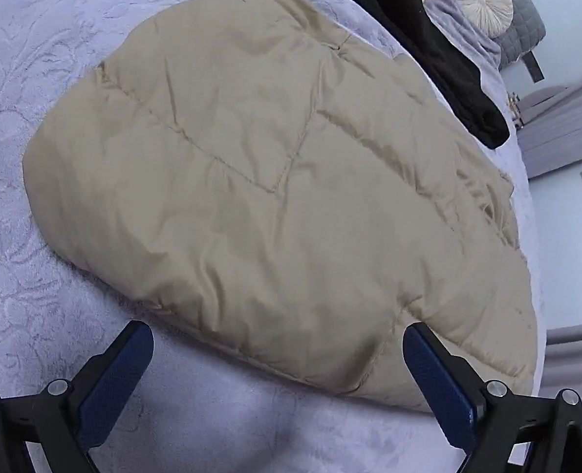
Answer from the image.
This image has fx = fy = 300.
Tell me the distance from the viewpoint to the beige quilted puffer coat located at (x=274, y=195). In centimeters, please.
Approx. 13.0cm.
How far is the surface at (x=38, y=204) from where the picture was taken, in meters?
Approx. 0.094m.
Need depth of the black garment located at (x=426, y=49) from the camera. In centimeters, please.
Approx. 43.4cm.
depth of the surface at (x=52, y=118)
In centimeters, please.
Approx. 9.0cm.
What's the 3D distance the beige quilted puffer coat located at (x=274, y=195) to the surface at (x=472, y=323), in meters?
Approx. 0.155m.
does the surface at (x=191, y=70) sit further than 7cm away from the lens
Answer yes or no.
Yes.
